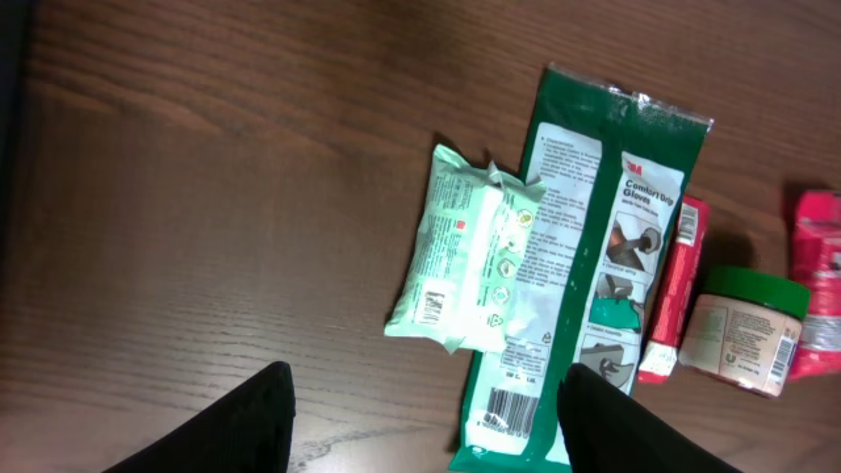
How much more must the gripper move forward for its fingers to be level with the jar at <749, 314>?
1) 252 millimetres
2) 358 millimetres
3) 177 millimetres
3
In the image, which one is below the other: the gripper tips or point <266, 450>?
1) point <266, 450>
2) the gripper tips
1
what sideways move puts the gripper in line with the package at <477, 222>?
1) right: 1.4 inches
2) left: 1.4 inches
1
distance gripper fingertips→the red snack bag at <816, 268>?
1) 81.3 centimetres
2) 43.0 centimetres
2
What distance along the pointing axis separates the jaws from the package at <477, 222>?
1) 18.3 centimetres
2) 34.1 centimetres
1
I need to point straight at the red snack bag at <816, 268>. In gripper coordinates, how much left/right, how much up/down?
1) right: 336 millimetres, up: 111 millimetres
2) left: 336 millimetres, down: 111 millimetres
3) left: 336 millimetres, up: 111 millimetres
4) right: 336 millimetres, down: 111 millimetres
4
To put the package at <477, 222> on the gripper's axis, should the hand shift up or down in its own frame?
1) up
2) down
2
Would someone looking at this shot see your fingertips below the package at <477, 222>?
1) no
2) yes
2
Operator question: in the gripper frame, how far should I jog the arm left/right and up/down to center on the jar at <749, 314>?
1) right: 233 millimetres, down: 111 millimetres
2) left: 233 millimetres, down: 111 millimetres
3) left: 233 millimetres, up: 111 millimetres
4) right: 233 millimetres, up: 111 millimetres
1
